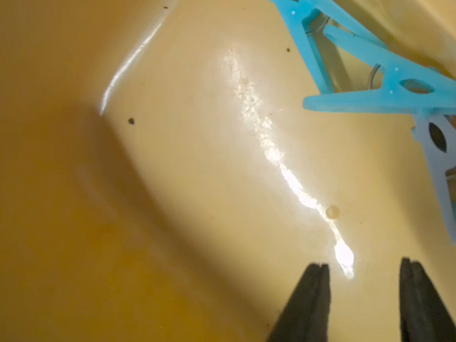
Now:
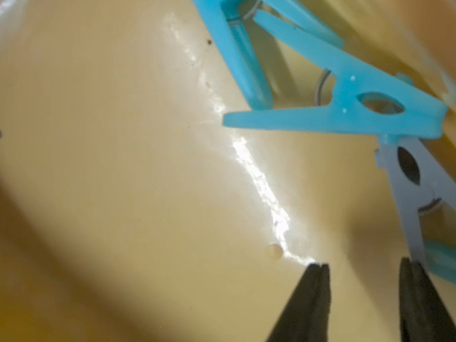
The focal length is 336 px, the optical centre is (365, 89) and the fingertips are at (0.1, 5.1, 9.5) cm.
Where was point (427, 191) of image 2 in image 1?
[452, 157]
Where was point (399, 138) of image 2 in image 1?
[430, 111]
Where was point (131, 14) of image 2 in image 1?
[233, 31]
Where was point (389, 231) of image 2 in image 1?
[423, 191]
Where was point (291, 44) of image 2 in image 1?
[348, 49]
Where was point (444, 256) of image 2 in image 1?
out of view
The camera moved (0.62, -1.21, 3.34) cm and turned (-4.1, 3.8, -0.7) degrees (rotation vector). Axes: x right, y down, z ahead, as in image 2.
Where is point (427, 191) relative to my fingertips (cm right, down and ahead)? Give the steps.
Match in image 1: (452, 157)
Lens distortion: small
With the camera's turn undone = (452, 157) rotated by (4.1, -3.8, 0.7) degrees = (427, 132)
Disparity in y = 132 − 191 = -59 px
Pixels from centre = 132 − 89 = 43 px
Depth = (focal length × move down − pixels from centre × move ahead) / disparity = (336 × (-1.21) − 43 × 3.34) / (-59) = (-406.56 − 143.62) / (-59) = -550.18 / (-59) = 9.3 cm
Right of the camera ≈ 1.7 cm
Down from the camera ≈ 2.6 cm
Offset = (right, down, depth) − fingertips = (1.7, 2.6, 9.3) − (0.1, 5.1, 9.5) = (1.6, -2.5, -0.2) cm
Between the fingers? no
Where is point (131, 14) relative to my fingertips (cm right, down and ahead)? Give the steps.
Match in image 1: (233, 31)
Lens distortion: small
With the camera's turn undone = (233, 31) rotated by (4.1, -3.8, 0.7) degrees = (205, 2)
Disparity in x = 205 − 131 = 74 px
Pixels from centre = 205 − 365 = -160 px
Depth = (focal length × move right − pixels from centre × move ahead) / disparity = (336 × 0.62 − (-160) × 3.34) / 74 = (208.32 − (-534.4)) / 74 = 742.72 / 74 = 10.0 cm
Right of the camera = (x − centre x) × depth / focal length = (131 − 365) × 10.0 / 336 = -7.0 cm
Down from the camera = (y − centre y) × depth / focal length = (14 − 89) × 10.0 / 336 = -2.2 cm
Offset = (right, down, depth) − fingertips = (-7.0, -2.2, 10.0) − (0.1, 5.1, 9.5) = (-7.1, -7.3, 0.5) cm
Between the fingers? no
